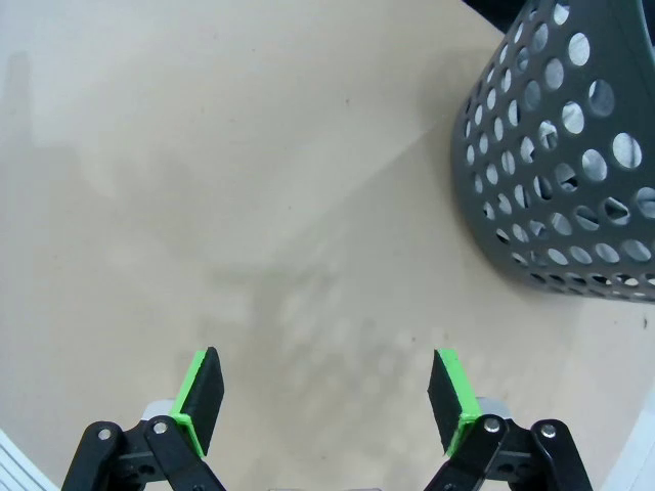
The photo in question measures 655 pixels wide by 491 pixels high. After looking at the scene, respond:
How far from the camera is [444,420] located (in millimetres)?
106

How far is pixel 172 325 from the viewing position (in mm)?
229

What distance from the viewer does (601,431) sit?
281 millimetres

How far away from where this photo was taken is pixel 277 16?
27.0 cm

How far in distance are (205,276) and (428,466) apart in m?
0.218

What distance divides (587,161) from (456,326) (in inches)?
6.44

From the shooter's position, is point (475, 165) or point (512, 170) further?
point (475, 165)

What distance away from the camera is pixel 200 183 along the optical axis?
243 mm

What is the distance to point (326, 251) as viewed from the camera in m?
0.253

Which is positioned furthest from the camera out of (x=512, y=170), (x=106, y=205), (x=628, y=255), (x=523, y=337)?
(x=523, y=337)

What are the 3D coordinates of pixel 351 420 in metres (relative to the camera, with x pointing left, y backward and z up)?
(-0.016, -0.241, -0.116)

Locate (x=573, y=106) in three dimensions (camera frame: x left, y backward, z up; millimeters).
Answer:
(-106, -127, 64)

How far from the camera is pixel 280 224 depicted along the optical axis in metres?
0.250

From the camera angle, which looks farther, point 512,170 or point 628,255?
point 512,170

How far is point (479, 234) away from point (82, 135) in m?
0.314

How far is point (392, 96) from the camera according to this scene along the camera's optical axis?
0.910ft

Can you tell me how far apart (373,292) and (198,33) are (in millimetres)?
252

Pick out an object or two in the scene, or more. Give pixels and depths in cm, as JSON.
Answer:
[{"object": "dark perforated basket", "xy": [574, 154], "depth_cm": 13.8}]
